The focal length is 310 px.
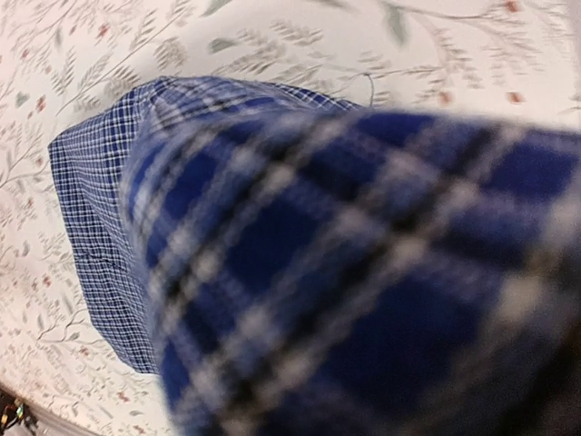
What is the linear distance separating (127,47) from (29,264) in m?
0.274

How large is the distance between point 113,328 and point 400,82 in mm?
308

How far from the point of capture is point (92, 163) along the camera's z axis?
176 mm

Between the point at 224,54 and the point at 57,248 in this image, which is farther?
the point at 57,248

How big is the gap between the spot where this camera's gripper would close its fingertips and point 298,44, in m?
0.199

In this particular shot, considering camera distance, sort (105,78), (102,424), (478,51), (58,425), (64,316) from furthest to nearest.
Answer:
(58,425) > (102,424) > (64,316) > (105,78) > (478,51)

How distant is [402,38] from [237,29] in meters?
0.119

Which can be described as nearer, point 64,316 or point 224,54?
point 224,54

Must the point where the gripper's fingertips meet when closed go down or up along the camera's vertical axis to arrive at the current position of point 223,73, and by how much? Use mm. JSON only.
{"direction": "up", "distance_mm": 156}

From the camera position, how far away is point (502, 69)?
0.573 feet

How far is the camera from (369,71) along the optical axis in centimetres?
19.1

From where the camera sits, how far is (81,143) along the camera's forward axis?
0.180 meters

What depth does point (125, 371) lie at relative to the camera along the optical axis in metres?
0.280

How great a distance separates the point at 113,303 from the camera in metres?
0.231

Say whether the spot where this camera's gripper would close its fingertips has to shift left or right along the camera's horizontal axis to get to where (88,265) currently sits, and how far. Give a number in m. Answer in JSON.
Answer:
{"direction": "left", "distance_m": 0.176}

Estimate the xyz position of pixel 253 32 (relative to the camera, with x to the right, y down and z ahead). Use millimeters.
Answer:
(-28, -133, 196)

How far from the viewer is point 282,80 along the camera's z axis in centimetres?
20.1

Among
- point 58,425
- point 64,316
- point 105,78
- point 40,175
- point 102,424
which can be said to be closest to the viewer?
point 105,78

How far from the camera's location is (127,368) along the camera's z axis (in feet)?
0.913

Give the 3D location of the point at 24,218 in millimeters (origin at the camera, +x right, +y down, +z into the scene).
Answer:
(-307, 2, 263)

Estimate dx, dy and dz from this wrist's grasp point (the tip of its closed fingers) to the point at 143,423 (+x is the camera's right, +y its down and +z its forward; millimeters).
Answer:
(-188, 208, 205)

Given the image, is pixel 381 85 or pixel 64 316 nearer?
pixel 381 85

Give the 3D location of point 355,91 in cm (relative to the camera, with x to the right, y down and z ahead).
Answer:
(4.3, -8.5, 19.5)

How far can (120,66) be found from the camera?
0.700 ft

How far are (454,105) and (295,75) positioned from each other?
0.372ft

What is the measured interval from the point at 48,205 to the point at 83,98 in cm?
11.8

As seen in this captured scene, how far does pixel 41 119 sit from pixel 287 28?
0.853 feet
